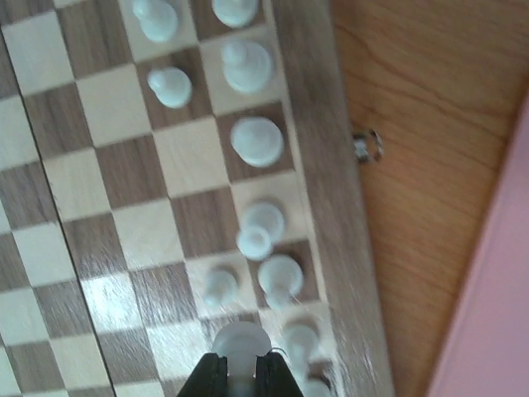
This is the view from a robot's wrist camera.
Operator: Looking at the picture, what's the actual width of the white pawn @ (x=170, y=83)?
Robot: 1.8 centimetres
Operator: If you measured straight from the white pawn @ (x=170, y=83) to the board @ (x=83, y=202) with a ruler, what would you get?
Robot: 7.1 centimetres
